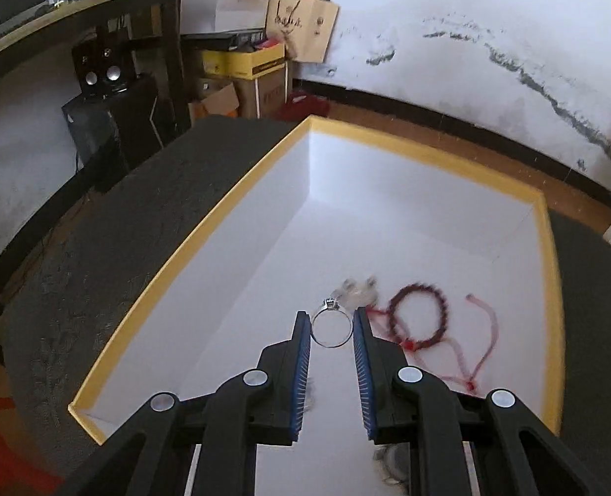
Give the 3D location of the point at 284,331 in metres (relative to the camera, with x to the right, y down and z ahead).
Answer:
(-0.018, 0.072, 0.255)

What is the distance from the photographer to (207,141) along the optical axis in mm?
452

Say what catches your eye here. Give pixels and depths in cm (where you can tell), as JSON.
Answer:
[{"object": "small stone", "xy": [331, 329]}, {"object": "red cord", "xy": [494, 336]}, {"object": "dark grey mat", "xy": [139, 229], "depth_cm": 33.0}, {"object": "dark red bead bracelet", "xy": [420, 318]}, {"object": "yellow-rimmed box", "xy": [208, 239], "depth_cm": 19.9}]

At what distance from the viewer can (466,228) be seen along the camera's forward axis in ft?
0.94

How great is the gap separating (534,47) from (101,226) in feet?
5.47

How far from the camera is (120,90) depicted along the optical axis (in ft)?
2.40

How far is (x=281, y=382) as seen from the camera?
3.21 inches

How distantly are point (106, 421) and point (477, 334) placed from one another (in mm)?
308

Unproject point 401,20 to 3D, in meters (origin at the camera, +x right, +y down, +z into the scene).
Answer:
(0.433, -1.078, 1.083)

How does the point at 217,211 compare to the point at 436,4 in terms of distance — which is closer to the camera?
the point at 217,211

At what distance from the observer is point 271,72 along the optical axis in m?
1.17

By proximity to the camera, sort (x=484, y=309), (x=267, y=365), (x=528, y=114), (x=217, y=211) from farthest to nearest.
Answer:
(x=528, y=114) → (x=484, y=309) → (x=217, y=211) → (x=267, y=365)

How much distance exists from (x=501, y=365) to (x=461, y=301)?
0.08 m

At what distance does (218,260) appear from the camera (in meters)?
0.22

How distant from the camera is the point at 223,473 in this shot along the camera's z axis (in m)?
0.05

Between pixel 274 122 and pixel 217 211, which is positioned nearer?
pixel 217 211

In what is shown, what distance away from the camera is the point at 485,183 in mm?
240

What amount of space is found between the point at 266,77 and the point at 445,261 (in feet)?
3.90
